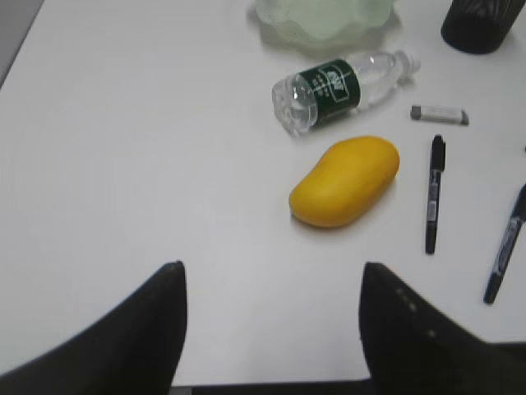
Gripper-to-bottle @ (337, 86) alignment offset, please. Use centimeters.
Answer:
7.1 cm to the right and 1.9 cm up
fingertips—the yellow mango distance (centimeters)?
Answer:
25.7 cm
What advance is still needed to bring the fingertips level with the bottle @ (337, 86) (centimeters)?
Answer:
32.4 cm
